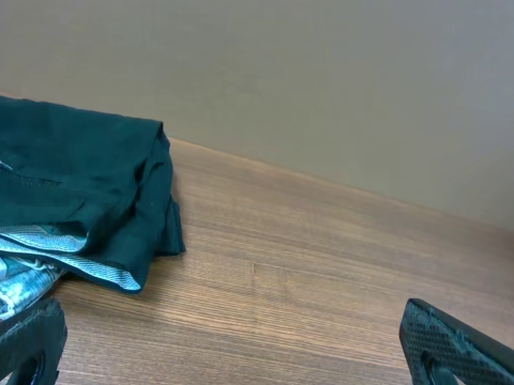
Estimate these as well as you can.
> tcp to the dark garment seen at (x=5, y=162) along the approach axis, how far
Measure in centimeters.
21.5 centimeters
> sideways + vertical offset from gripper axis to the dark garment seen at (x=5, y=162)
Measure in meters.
left by 0.203 meters; down by 0.037 meters
